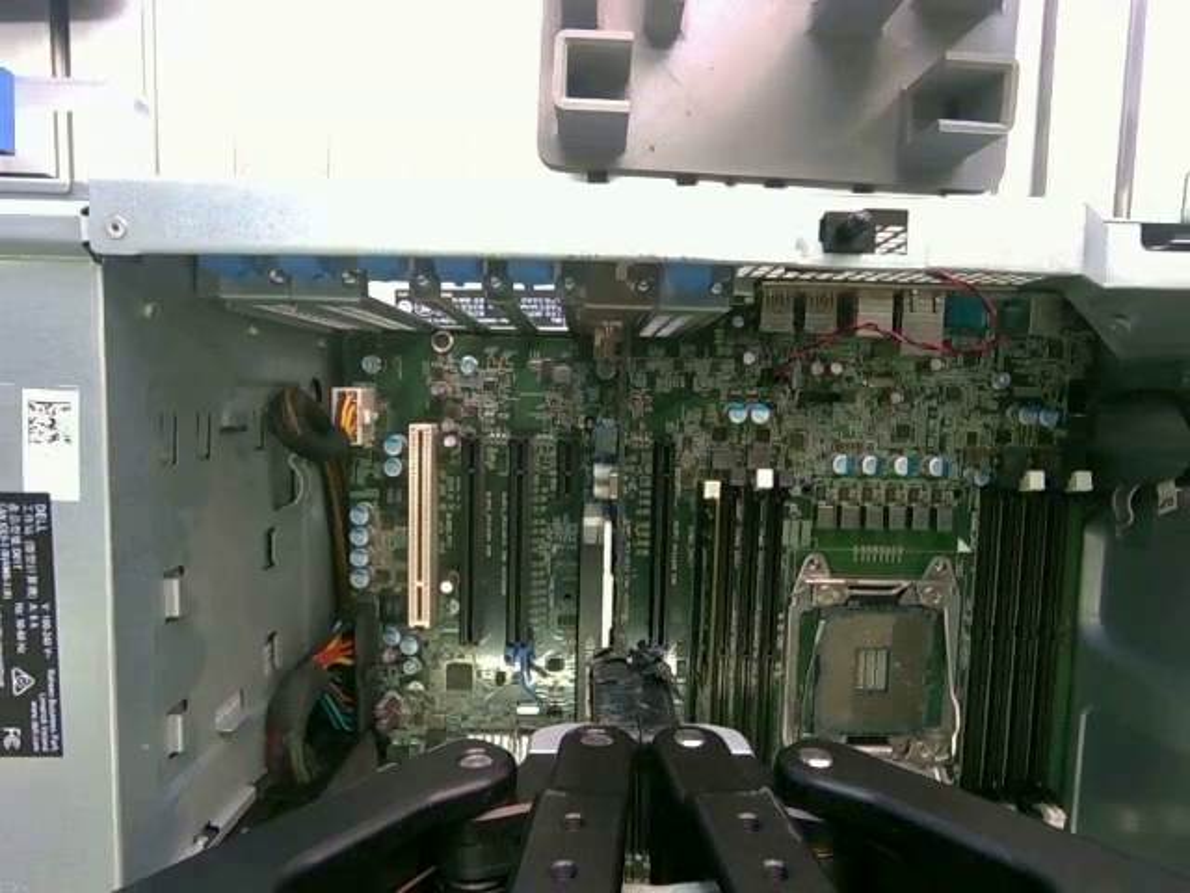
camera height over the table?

325 millimetres

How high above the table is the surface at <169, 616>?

126 millimetres

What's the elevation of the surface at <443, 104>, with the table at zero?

0 millimetres

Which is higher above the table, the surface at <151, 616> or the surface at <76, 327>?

The surface at <76, 327>

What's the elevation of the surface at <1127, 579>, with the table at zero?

30 millimetres

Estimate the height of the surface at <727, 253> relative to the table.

162 millimetres

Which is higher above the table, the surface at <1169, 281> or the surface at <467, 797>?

The surface at <467, 797>

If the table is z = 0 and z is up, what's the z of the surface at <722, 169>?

0 millimetres

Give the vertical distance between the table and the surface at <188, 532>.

117 millimetres

